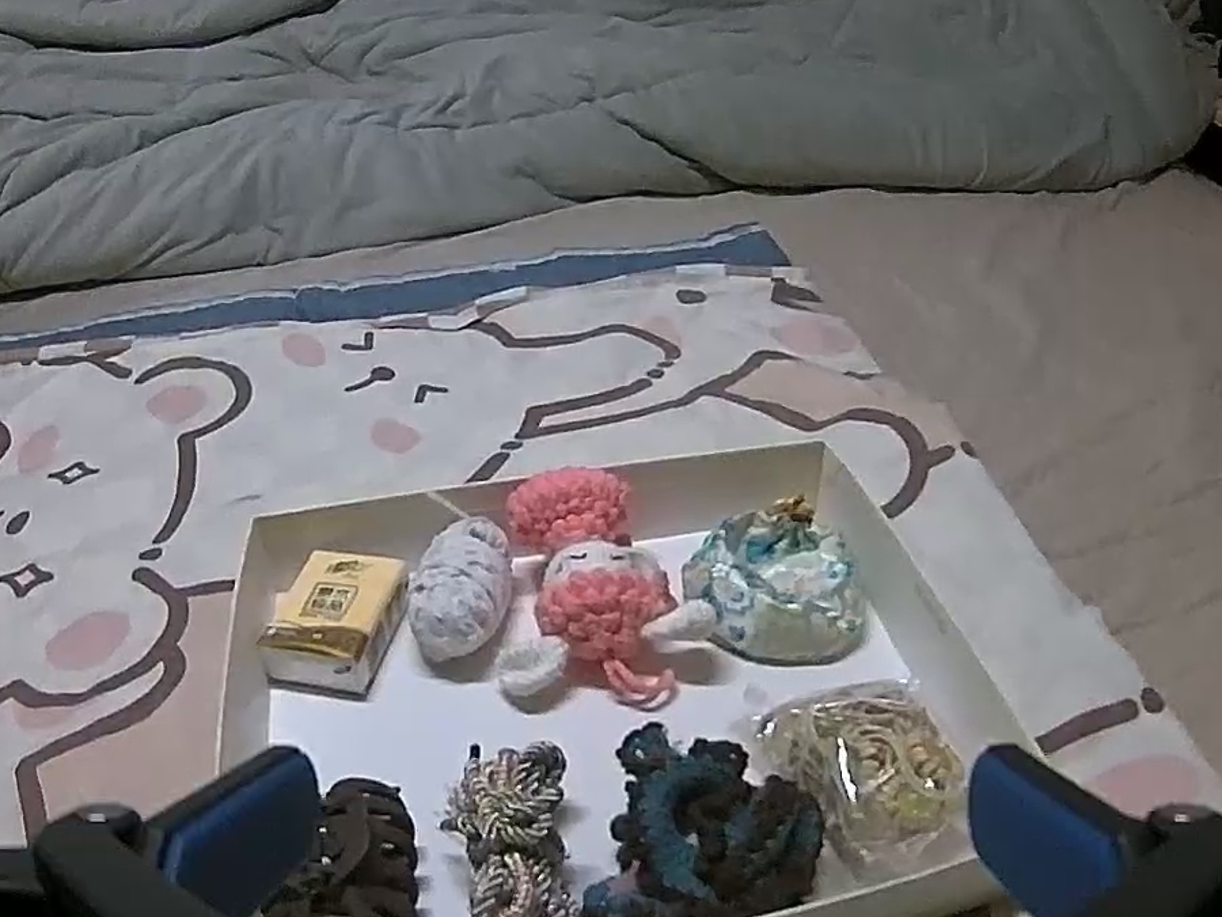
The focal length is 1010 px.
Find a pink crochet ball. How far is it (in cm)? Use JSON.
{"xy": [570, 507], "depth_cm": 49.8}
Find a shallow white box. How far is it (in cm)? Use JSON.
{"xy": [238, 636], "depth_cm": 43.8}
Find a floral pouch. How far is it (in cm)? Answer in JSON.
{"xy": [777, 602], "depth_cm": 48.5}
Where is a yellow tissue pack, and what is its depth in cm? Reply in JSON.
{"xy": [336, 622], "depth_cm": 46.8}
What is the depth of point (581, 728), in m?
0.451
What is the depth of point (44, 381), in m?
0.661
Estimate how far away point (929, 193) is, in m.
1.030
